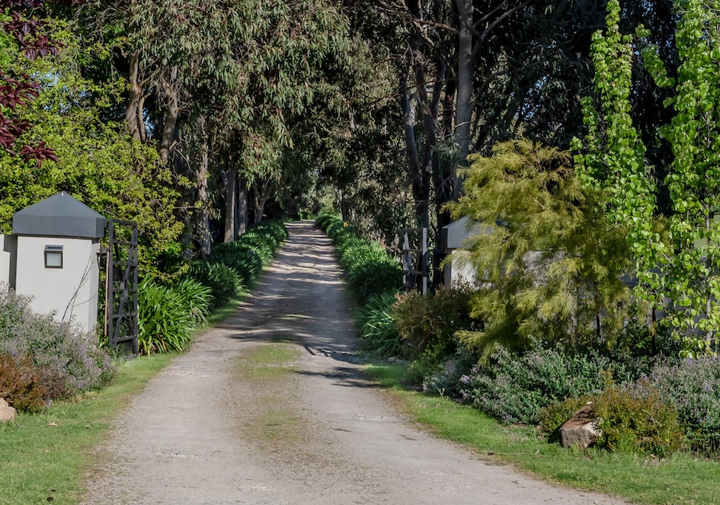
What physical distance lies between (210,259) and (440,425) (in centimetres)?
2049

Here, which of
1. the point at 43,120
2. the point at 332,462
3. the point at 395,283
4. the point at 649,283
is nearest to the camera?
the point at 332,462

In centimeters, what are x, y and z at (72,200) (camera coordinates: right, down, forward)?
(-434, -78, 1311)

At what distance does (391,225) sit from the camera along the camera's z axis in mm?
26881

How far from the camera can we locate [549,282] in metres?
10.9

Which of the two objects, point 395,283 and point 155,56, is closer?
point 155,56

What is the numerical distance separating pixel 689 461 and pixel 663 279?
2.61m

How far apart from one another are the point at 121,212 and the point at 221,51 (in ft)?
11.9

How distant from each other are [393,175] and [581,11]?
40.3 ft

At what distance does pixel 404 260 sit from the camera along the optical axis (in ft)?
61.8

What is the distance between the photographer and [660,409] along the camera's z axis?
8845 millimetres

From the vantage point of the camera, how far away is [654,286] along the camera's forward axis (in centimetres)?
1022

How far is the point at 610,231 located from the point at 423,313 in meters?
3.84

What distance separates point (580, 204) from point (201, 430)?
552 centimetres

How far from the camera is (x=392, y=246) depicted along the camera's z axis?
34.8 meters

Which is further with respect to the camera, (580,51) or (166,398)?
(580,51)

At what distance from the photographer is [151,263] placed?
1838cm

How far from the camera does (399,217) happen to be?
91.2ft

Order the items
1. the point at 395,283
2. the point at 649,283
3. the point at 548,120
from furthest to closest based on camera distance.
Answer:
the point at 395,283
the point at 548,120
the point at 649,283

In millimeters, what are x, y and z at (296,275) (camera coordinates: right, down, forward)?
(-2670, 954, 36594)

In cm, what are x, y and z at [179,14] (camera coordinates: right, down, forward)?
(-335, -442, 1633)

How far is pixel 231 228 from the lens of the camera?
40.7m

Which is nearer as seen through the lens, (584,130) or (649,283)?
(649,283)
